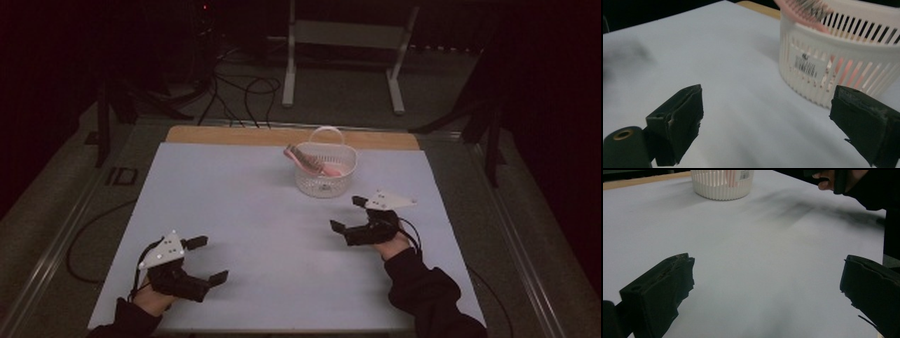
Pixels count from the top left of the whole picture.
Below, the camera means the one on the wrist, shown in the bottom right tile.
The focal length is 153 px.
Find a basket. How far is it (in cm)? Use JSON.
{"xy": [722, 183], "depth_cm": 31.8}
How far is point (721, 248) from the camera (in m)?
0.231
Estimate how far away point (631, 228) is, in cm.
23.4
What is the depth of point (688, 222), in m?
0.267
